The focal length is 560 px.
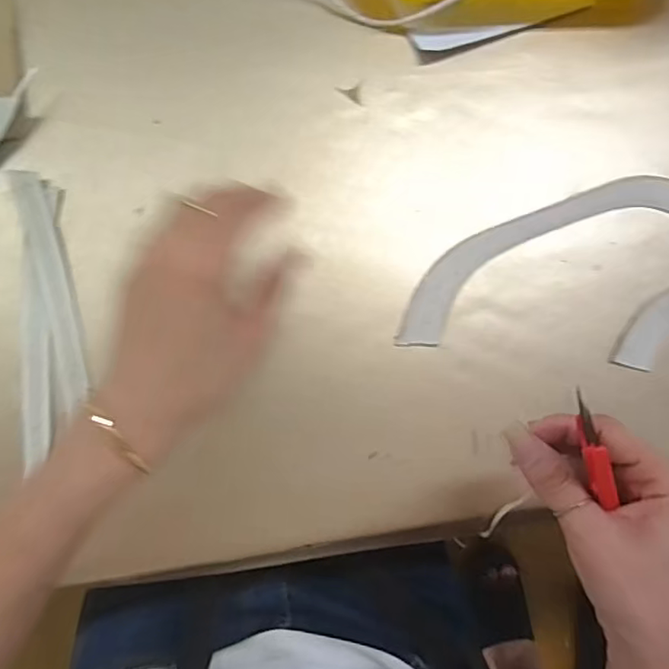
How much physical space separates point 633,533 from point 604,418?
0.052 metres

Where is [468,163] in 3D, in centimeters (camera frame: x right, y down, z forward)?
(9.8, -12.7, 39.7)

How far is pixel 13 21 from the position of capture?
37.9 cm

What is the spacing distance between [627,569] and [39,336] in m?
0.355

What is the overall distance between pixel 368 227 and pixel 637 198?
0.204 m

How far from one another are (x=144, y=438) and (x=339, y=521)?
16.3cm

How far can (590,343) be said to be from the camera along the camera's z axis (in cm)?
39.5

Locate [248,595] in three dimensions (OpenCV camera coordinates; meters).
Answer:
(-0.061, 0.183, 0.415)

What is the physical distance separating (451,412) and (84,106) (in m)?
0.332

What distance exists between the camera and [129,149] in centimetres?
37.8

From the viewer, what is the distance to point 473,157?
398mm

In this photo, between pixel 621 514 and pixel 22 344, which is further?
pixel 22 344

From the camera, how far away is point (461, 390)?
38.2cm

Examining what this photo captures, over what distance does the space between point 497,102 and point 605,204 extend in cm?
11.1

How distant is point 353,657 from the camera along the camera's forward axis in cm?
40.6

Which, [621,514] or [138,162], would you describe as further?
[138,162]

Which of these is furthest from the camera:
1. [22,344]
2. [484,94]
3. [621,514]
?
[484,94]

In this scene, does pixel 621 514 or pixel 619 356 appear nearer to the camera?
pixel 621 514

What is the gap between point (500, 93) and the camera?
0.409 meters

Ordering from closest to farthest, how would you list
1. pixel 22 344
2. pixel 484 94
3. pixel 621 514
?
pixel 621 514 < pixel 22 344 < pixel 484 94

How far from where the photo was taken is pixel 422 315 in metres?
0.386

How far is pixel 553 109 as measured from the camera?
41.4 centimetres

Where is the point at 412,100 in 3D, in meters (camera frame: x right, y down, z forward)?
(0.058, -0.175, 0.399)
